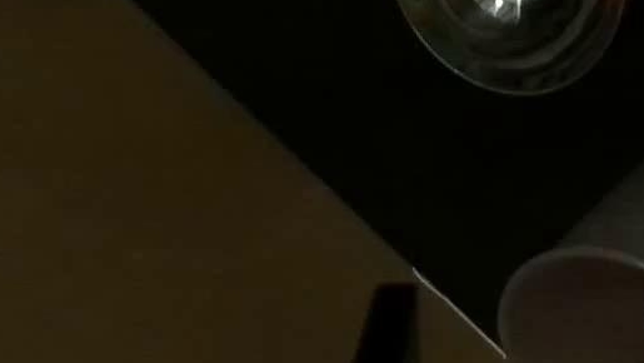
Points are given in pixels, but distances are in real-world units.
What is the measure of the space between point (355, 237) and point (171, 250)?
126mm

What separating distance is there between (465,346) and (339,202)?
5.20 inches

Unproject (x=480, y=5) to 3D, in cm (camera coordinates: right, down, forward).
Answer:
(7.6, -8.4, 43.7)

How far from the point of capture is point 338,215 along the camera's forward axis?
63.6 cm

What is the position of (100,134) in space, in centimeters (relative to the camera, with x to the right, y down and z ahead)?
(-13.2, -2.8, 59.8)

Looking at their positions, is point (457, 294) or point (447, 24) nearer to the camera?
point (447, 24)

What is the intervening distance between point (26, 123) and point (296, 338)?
0.203 meters

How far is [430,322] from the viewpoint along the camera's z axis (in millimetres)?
621

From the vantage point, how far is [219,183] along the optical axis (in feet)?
2.009

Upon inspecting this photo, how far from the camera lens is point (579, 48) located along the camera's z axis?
1.347 feet

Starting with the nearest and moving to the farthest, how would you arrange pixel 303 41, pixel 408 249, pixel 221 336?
pixel 221 336 < pixel 303 41 < pixel 408 249

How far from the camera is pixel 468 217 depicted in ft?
1.900

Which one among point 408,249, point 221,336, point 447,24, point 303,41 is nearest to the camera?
point 447,24

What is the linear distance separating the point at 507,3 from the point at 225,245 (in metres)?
0.245

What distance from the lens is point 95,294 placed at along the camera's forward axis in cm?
53.8

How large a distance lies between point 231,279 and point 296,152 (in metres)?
0.112

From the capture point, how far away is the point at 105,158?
1.937ft

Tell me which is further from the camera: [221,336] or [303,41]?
[303,41]

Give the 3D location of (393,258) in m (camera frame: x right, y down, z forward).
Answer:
(0.050, 0.053, 0.633)

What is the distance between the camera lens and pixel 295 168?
2.107 ft

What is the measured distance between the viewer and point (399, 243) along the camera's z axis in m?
0.630

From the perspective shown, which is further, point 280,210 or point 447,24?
point 280,210

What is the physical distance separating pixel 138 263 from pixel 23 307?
0.067m
